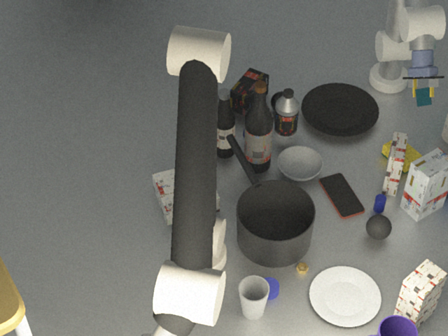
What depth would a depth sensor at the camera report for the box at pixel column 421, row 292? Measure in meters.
1.78
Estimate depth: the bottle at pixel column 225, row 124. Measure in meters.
2.17
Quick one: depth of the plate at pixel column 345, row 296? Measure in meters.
1.96
